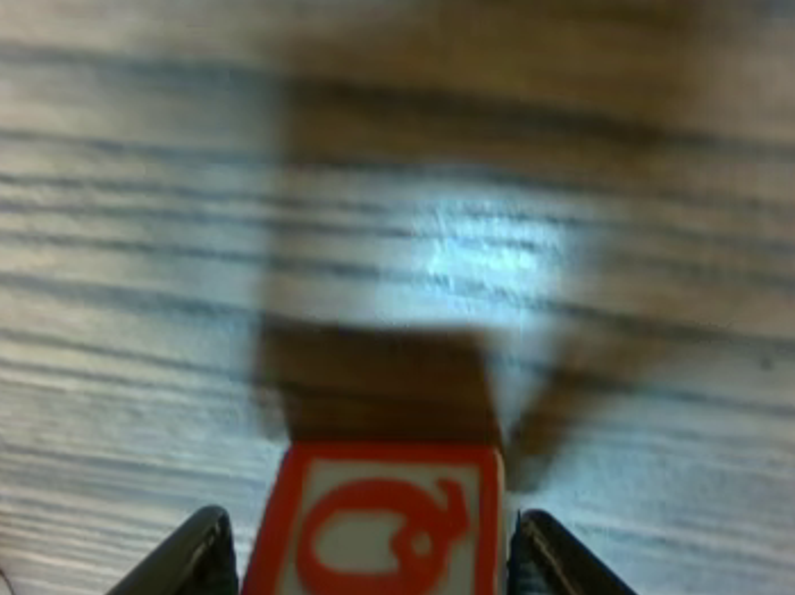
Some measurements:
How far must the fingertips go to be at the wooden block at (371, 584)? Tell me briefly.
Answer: The straight-line distance between the gripper tips and the wooden block at (371, 584) is 1.2 cm.
